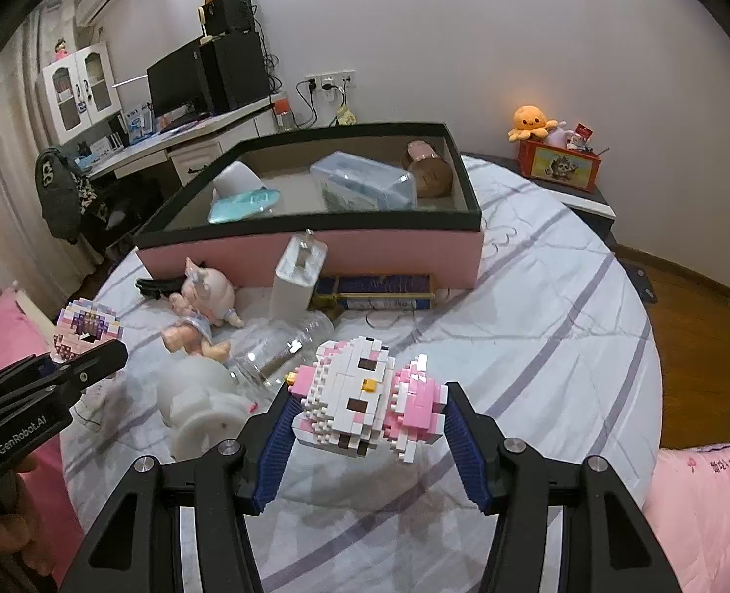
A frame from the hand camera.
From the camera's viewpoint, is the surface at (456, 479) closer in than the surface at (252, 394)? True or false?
True.

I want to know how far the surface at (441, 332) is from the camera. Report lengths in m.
Approximately 0.177m.

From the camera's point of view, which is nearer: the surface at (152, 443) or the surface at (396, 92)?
The surface at (152, 443).

